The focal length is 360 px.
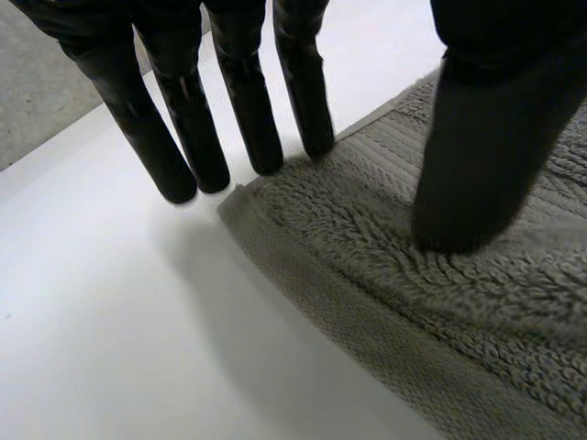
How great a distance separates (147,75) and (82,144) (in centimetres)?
17.3

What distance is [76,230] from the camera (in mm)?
261

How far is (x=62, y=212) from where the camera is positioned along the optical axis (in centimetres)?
29.2

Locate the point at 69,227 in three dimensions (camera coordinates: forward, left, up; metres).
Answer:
(0.269, 0.169, -0.004)

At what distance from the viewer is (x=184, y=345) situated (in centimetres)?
15.9

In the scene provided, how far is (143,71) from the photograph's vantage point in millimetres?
531

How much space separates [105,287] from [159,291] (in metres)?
0.040

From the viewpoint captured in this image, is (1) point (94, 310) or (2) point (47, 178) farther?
(2) point (47, 178)

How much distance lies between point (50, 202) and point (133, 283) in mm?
181

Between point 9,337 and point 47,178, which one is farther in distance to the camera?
point 47,178

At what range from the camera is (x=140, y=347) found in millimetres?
166

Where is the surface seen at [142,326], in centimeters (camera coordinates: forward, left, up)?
(17.4, 7.4, -5.1)

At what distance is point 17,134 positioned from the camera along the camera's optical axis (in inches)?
18.59

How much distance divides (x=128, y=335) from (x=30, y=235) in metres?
0.177

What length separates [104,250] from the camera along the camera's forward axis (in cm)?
23.0

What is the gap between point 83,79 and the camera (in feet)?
1.624

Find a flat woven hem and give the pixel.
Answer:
(367, 358)
